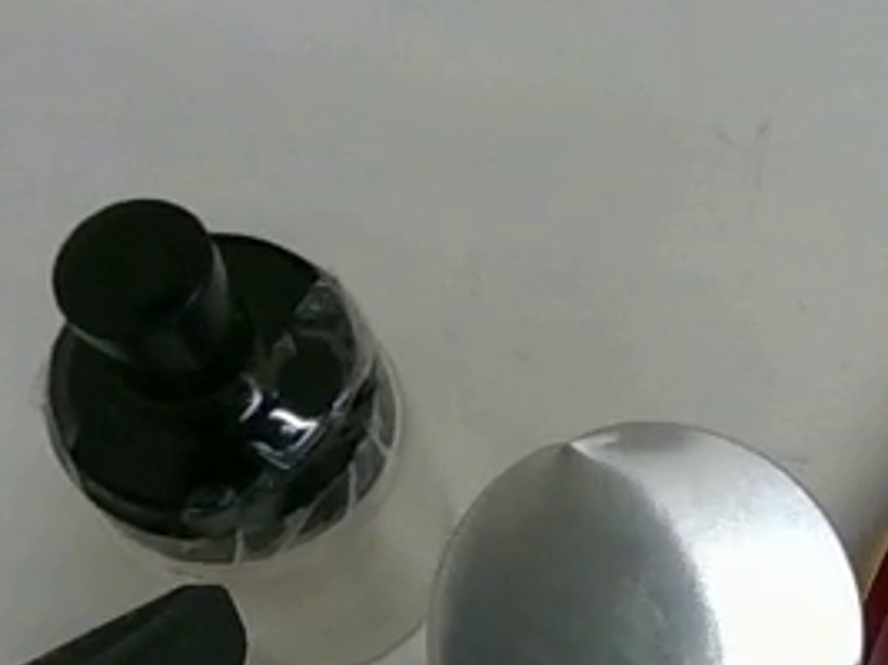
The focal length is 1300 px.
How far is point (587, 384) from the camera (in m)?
0.345
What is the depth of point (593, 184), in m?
0.366
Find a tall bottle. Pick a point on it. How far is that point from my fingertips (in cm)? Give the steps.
Where the fingertips would meet: at (589, 619), depth ≈ 14.9 cm
Tall bottle: at (231, 413), depth ≈ 21.6 cm
Forward = object depth - fingertip depth = 21.6 - 14.9 = 6.7 cm
Right of the fingertips ≈ -6.2 cm
Down from the fingertips ≈ -2.7 cm
Total distance = √(forward² + right² + down²) = √(6.7² + (-6.2)² + (-2.7)²) = 9.5 cm
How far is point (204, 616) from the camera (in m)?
0.142
